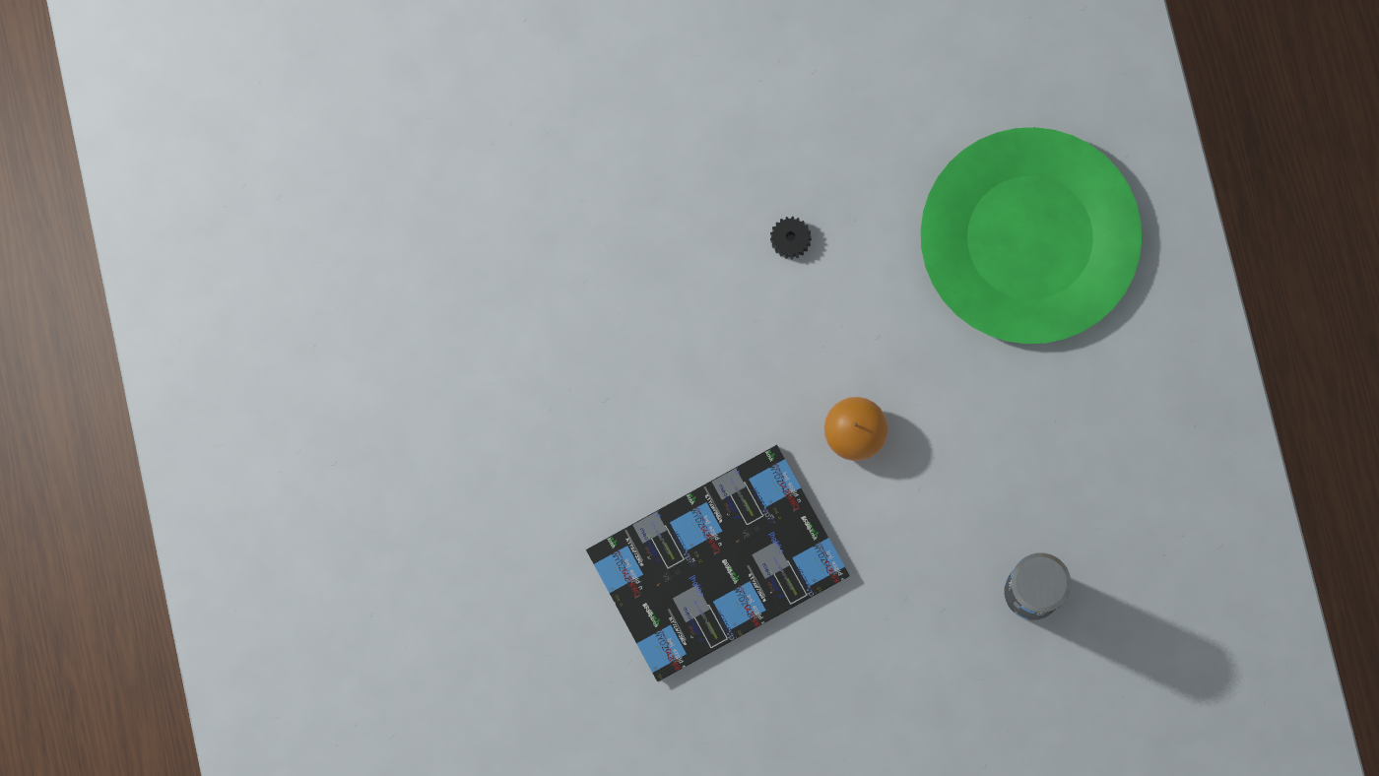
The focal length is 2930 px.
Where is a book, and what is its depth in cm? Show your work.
Position in the image: (717, 562)
Edges: (621, 615), (813, 510)
Apparent span = √((813 - 621)² + (615 - 510)²) = 219 px
Real span ≈ 20.5 cm
Distance = focal length × real span / apparent span = 2930 × 20.5 / 219 = 274.3 cm
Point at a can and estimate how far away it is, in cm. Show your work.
Position in the image: (1037, 586)
Edges: (1016, 566), (1058, 607)
Apparent span = √((1058 - 1016)² + (607 - 566)²) = 59 px
Real span ≈ 5.1 cm
Distance = focal length × real span / apparent span = 2930 × 5.1 / 59 = 253.3 cm
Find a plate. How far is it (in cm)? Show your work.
Position in the image: (1030, 235)
Edges: (921, 235), (1141, 235)
Apparent span = 1141 - 921 = 220 px
Real span ≈ 20.6 cm
Distance = focal length × real span / apparent span = 2930 × 20.6 / 220 = 274.4 cm
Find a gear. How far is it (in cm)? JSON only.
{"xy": [786, 230], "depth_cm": 277.4}
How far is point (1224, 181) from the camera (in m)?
3.549
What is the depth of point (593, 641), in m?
2.749
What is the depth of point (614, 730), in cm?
273.6
